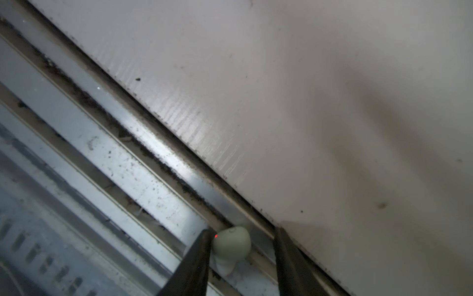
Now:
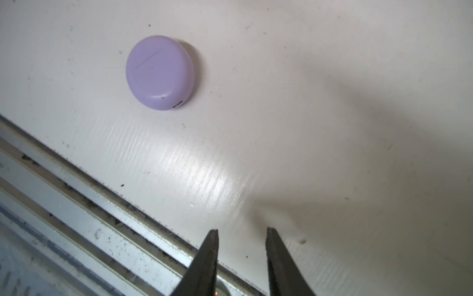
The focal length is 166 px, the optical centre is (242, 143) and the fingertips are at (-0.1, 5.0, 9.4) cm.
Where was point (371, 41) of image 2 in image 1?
out of view
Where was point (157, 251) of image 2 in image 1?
[176, 184]
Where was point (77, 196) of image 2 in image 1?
[65, 85]
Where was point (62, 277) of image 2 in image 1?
[35, 192]
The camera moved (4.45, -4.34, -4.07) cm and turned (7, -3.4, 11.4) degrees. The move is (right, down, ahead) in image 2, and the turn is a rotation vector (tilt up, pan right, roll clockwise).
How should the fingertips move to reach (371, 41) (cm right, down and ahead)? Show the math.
Same point in image 1: out of view, so can't triangulate
Estimated depth ≈ 11.9 cm
Right of the camera ≈ 9.2 cm
Down from the camera ≈ -6.8 cm
Offset = (right, down, depth) − fingertips = (9.2, -6.8, 11.9) − (-0.1, 5.0, 9.4) = (9.3, -11.8, 2.5) cm
Between the fingers? no
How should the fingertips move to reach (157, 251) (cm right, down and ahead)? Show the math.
Same point in image 1: (176, 184)
Lens distortion: small
Corrected for the turn = (176, 184) rotated by (-7, 3.4, -11.4) degrees = (196, 217)
Parallax in x = 196 − 157 = 39 px
Pixels from centre = 196 − 242 = -46 px
Depth = (focal length × move right − pixels from centre × move ahead) / parallax = (166 × 4.45 − (-46) × (-4.07)) / 39 = (738.7 − 187.22) / 39 = 551.48 / 39 = 14.1 cm
Right of the camera ≈ -7.2 cm
Down from the camera ≈ 8.6 cm
Offset = (right, down, depth) − fingertips = (-7.2, 8.6, 14.1) − (-0.1, 5.0, 9.4) = (-7.1, 3.6, 4.7) cm
Between the fingers? no
